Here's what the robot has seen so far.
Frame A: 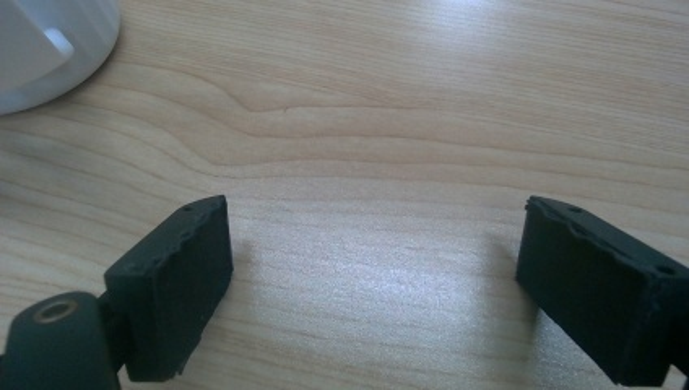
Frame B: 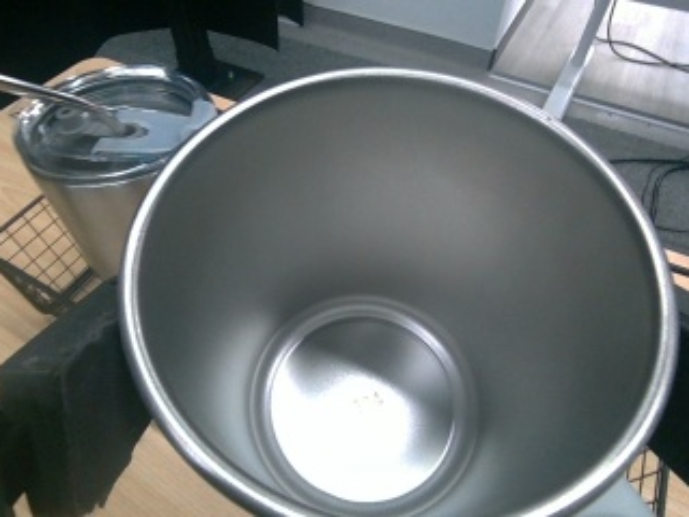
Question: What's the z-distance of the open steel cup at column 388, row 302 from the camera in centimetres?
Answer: 11.8 cm.

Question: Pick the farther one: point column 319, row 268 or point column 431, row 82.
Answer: Point column 319, row 268.

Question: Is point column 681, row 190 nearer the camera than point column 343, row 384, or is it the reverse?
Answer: Point column 343, row 384.

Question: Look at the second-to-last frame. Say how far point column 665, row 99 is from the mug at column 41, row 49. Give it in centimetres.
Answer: 21.3 cm.

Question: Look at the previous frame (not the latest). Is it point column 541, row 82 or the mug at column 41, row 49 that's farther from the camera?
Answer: Point column 541, row 82.

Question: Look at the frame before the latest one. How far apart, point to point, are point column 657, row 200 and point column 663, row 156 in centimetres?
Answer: 1.9 cm.

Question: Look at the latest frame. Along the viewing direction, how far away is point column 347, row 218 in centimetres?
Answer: 10.3 cm.

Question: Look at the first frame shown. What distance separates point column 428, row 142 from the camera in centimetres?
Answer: 12.5 cm.

